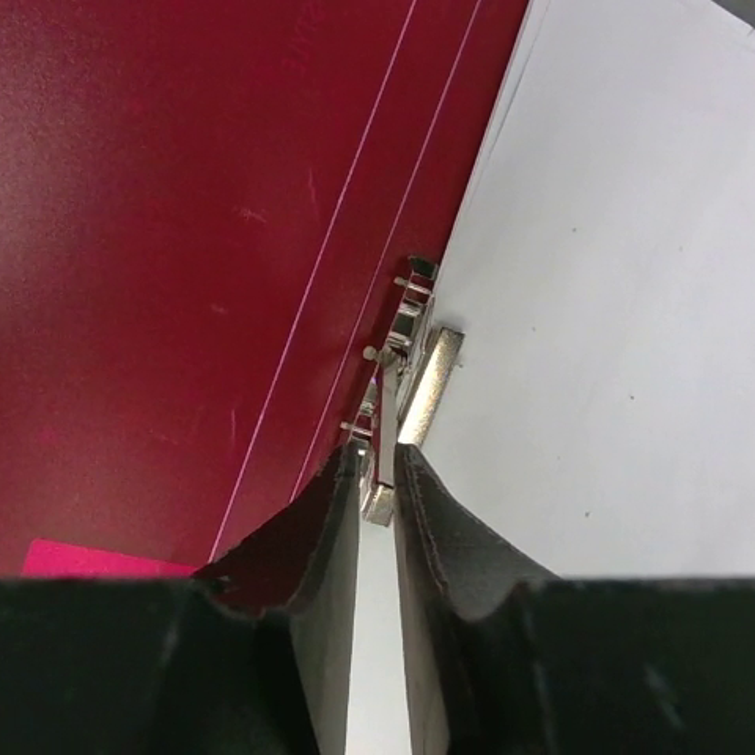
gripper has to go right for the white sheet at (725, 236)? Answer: Yes.
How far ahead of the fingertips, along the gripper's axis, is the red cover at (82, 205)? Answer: 7 centimetres.
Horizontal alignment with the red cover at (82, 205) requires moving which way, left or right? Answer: Left.
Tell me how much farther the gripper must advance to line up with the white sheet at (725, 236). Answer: 11 centimetres.
